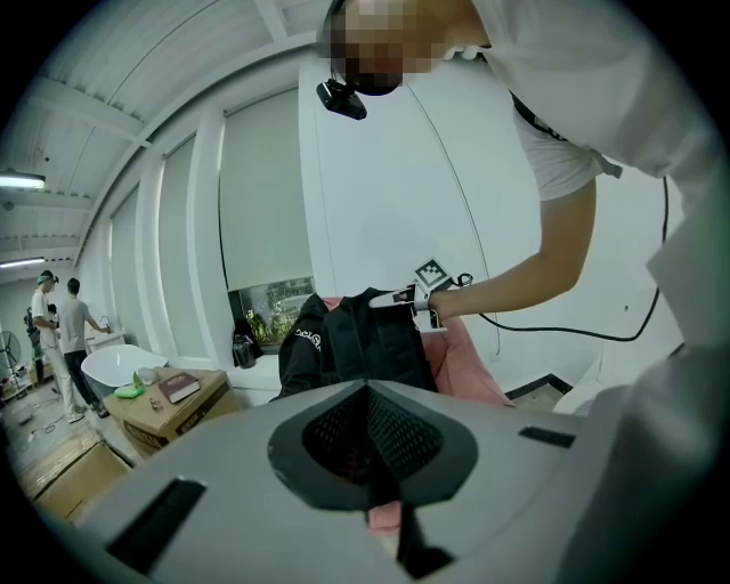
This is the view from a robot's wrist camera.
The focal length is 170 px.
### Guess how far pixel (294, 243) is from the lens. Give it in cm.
The camera is separated from pixel (294, 243) by 105.9 cm.

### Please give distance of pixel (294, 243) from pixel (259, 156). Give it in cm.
The segment joining pixel (294, 243) and pixel (259, 156) has a length of 76.0 cm.

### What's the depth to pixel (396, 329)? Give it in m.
The distance between the lens and pixel (396, 329) is 0.446 m.

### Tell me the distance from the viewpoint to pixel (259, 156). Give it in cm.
Along the camera's viewing axis, pixel (259, 156) is 95.5 cm out.

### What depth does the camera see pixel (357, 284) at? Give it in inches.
From the viewpoint of this photo, pixel (357, 284) is 34.4 in away.

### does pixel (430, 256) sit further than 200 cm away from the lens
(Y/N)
N

